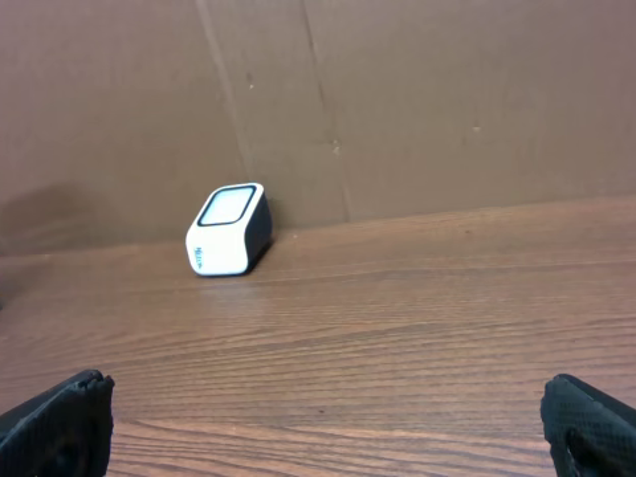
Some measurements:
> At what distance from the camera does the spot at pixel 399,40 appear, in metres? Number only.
0.530
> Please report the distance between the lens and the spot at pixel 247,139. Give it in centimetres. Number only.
64.9
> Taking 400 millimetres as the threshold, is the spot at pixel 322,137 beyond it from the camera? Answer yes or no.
Yes.
